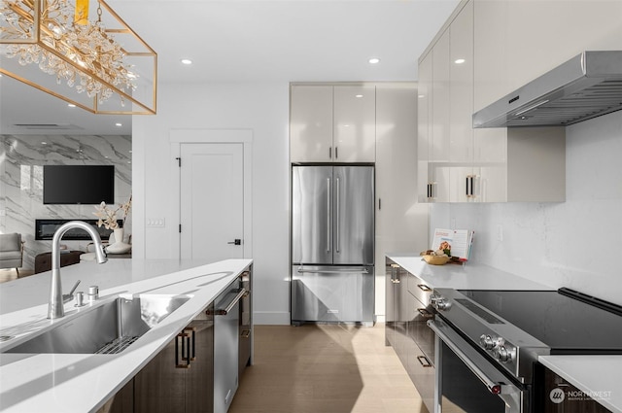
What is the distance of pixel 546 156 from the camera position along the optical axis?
76.6 inches

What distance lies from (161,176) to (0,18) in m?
2.81

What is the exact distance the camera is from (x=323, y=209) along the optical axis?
13.4ft

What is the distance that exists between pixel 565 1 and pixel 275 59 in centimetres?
257

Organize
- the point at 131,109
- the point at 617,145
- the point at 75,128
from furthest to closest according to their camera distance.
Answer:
the point at 75,128
the point at 131,109
the point at 617,145

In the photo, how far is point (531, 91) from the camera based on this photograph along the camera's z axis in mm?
1419

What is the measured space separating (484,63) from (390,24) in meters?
1.00

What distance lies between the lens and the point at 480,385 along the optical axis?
4.75ft

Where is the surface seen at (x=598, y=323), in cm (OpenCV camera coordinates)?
(110, 44, 139)

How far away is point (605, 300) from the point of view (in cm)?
164

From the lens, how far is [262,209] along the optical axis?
425 centimetres

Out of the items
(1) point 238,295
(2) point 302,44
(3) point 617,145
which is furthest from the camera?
(2) point 302,44

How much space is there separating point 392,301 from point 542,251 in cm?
144

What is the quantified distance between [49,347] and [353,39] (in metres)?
2.97

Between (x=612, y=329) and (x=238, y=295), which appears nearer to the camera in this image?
(x=612, y=329)

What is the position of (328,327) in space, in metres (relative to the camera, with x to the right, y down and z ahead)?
(0.19, 1.36, 4.06)

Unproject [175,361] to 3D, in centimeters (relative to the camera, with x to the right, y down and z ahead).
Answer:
(-53, 61, 143)

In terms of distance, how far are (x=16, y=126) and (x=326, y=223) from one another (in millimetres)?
6422

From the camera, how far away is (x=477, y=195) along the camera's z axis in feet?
7.38

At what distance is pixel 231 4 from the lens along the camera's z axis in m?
2.58

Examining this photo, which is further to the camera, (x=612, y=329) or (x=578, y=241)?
(x=578, y=241)

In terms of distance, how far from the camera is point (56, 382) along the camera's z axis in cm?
91
